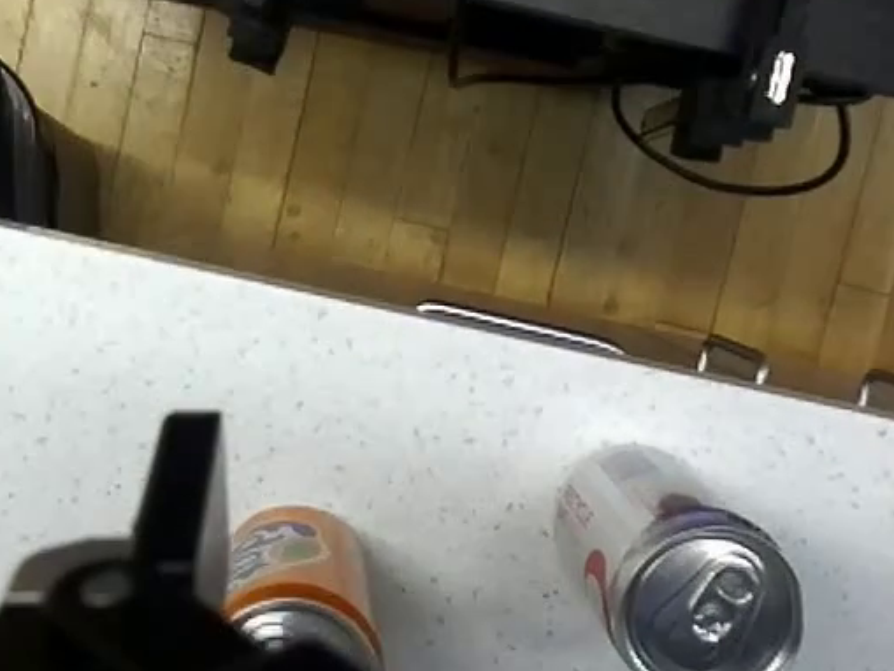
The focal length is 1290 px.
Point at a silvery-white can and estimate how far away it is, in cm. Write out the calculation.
Position in the image: (680, 569)
Edge pixels: (600, 618), (747, 521)
Apparent size = √((747 − 600)² + (618 − 521)²) = 176 px
Actual size ≈ 5.0 cm
Distance from the camera = focal length × actual size / apparent size = 1290 × 5.0 / 176 = 36.6 cm
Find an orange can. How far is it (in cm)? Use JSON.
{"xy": [297, 592], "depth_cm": 38.4}
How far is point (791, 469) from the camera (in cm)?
47.4
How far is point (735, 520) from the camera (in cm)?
34.1
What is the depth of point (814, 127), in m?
1.277
